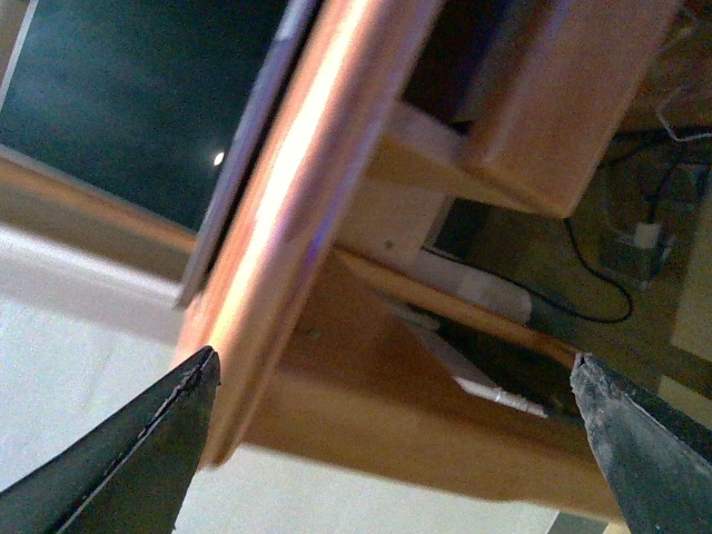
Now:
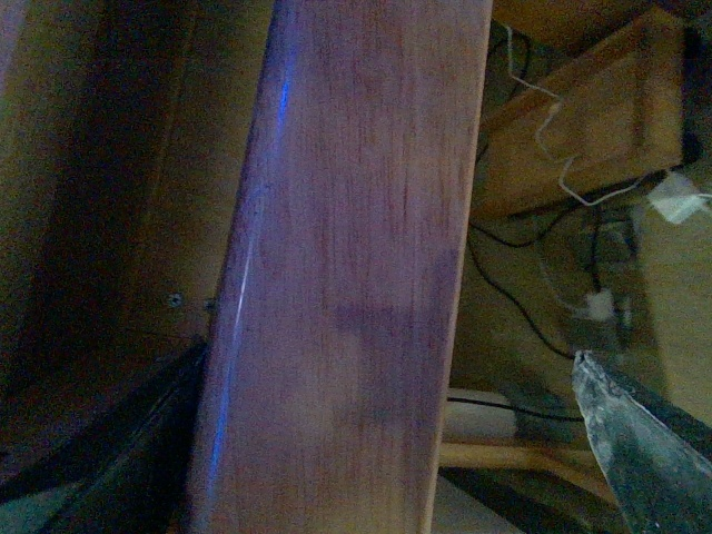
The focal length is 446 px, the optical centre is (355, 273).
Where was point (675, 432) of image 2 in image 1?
on the gripper
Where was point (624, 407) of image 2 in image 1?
on the gripper
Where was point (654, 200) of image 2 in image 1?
out of view
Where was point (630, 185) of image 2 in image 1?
out of view
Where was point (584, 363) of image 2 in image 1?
on the gripper
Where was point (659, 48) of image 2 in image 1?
out of view
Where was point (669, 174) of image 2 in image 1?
out of view
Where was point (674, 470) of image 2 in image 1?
on the gripper
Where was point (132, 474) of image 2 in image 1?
on the gripper
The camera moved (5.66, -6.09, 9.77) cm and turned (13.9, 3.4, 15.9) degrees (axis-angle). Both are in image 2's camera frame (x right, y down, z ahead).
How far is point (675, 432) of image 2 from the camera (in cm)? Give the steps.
In image 1: it moves with the camera, so can't triangulate
Depth by eye ≈ 7.3 cm
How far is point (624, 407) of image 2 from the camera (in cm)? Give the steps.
In image 1: it moves with the camera, so can't triangulate
Depth by eye ≈ 8.4 cm
